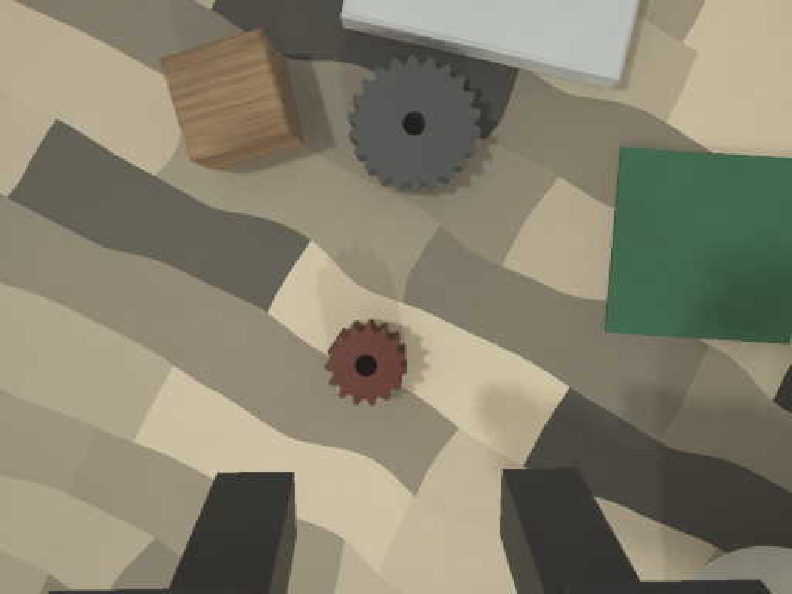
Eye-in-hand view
[INFO] the gear at pixel 416,104 side relative to gripper (left/right): Right.
[INFO] distance, fingertips to the tile at pixel 701,246: 7.0in.
[INFO] end effector to the block at pixel 231,101 axial: 4.9in.
